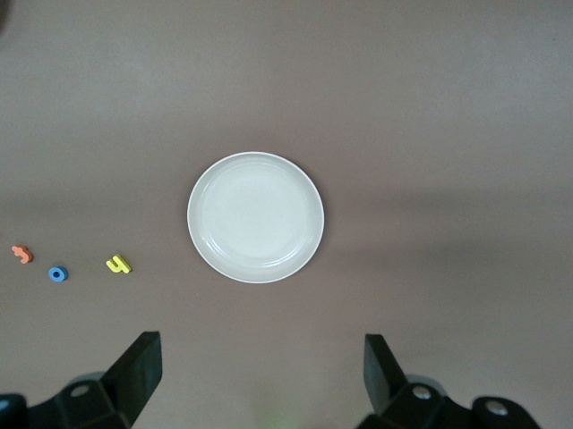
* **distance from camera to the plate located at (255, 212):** 52 cm
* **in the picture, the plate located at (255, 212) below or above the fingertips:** above
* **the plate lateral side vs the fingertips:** left
